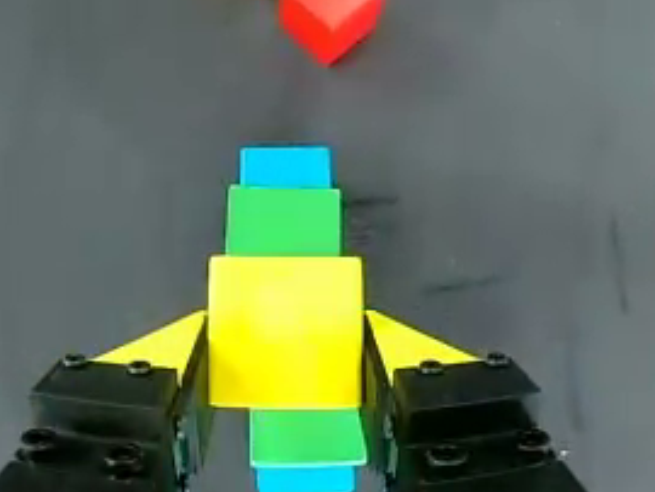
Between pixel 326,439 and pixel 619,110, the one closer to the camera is pixel 326,439.
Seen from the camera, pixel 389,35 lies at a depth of 211 mm.
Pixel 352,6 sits 181 mm from the camera.
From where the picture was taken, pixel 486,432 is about 79 mm away.
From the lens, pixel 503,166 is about 205 mm away.
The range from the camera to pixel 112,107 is 194 mm.
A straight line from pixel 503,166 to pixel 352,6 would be 91 mm long.
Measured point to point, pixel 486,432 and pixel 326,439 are 57 mm apart.
